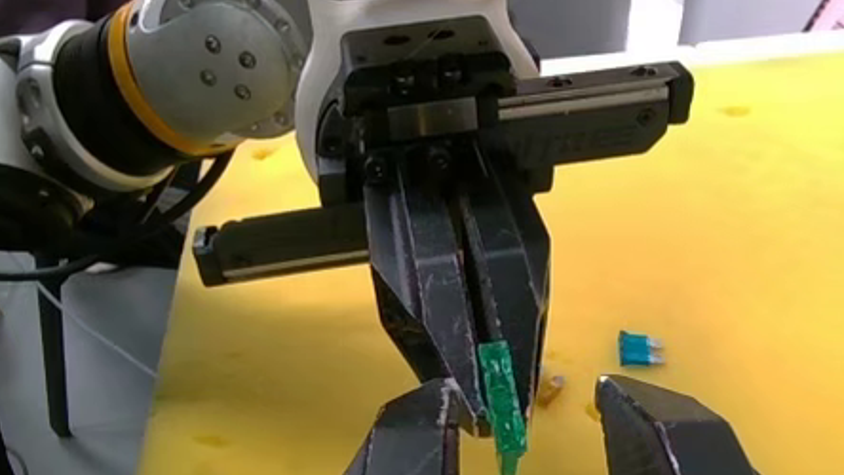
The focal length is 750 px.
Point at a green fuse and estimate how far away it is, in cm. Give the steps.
Pixel: (508, 422)
Edge pixels: (491, 342), (516, 467)
Span in the image = sqrt((516 - 491)**2 + (467 - 342)**2) = 127 px
Physical span ~ 1.8 cm
Distance = focal length * physical span / span in the image = 750 * 1.8 / 127 = 10.6 cm
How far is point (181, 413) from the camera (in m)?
0.310
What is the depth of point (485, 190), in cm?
14.3
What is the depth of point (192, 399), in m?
0.316
